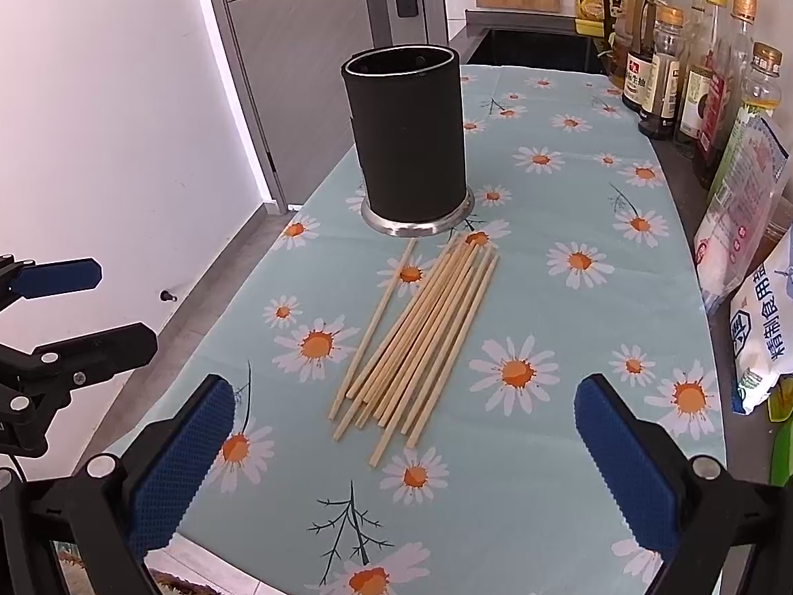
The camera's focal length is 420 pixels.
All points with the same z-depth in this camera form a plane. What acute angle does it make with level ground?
43 degrees
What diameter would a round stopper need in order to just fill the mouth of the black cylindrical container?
3.9 inches
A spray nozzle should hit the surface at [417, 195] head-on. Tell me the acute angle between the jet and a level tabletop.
1 degree
